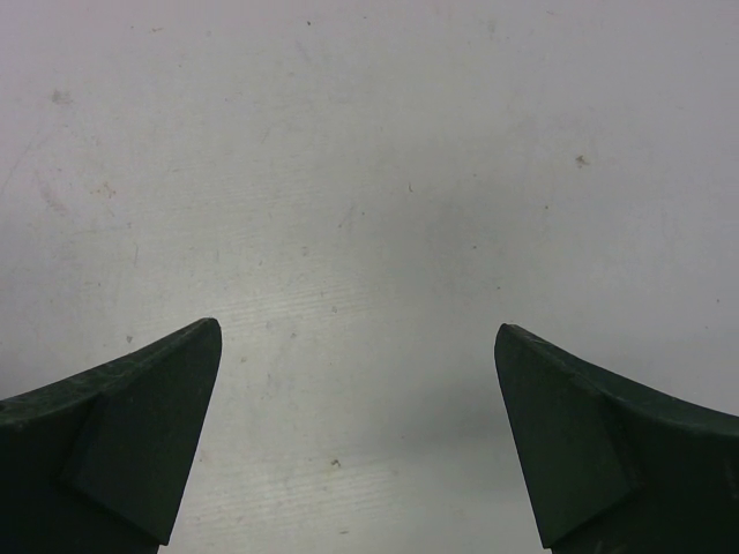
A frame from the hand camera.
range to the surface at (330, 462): 34 cm
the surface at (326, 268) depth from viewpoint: 36 cm
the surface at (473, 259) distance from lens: 36 cm
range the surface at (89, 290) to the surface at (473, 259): 31 cm
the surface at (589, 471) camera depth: 9 cm
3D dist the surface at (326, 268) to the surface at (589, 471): 29 cm
